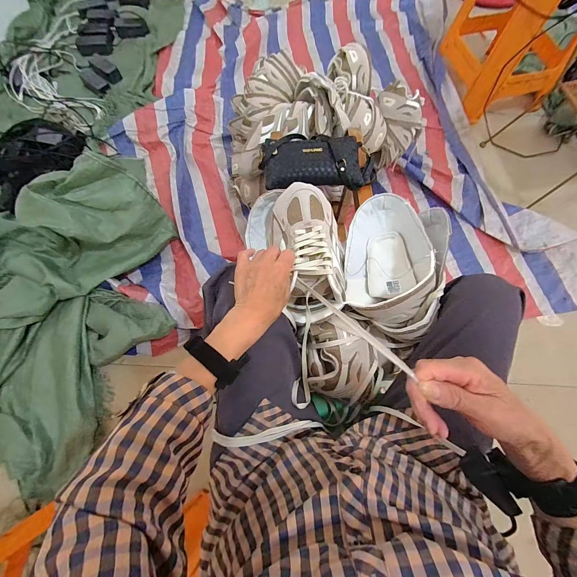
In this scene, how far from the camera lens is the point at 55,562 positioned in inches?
7.43

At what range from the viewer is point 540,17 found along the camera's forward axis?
2.544ft

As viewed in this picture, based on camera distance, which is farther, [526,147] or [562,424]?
[526,147]

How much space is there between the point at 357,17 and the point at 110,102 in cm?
116.3

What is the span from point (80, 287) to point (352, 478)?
800 millimetres

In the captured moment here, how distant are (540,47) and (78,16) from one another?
188.8cm

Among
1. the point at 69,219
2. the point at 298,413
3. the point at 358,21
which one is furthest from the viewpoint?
the point at 358,21

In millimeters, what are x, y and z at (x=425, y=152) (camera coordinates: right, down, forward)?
(535, -529, 1063)

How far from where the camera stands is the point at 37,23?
1189mm

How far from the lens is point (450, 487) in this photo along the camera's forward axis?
13.75 inches

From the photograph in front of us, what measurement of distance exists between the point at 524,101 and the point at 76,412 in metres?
1.861

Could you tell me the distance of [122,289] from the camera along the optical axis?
2.535ft

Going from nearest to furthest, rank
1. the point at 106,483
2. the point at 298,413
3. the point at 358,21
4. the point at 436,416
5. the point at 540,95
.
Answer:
the point at 106,483, the point at 436,416, the point at 298,413, the point at 540,95, the point at 358,21

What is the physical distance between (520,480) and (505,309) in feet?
0.716

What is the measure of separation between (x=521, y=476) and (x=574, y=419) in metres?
0.718

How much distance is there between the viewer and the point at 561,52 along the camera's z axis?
97.2cm

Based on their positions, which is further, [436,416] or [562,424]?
[562,424]

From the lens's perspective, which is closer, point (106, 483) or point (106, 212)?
point (106, 483)

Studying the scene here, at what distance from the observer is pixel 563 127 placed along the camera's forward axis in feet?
3.618

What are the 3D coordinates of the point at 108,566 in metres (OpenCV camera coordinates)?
(-0.117, 0.182, 0.184)

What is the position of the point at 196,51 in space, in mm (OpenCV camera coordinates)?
(-395, -1027, 1210)

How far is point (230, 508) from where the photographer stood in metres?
0.356

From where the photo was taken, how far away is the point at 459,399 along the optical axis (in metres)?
0.236
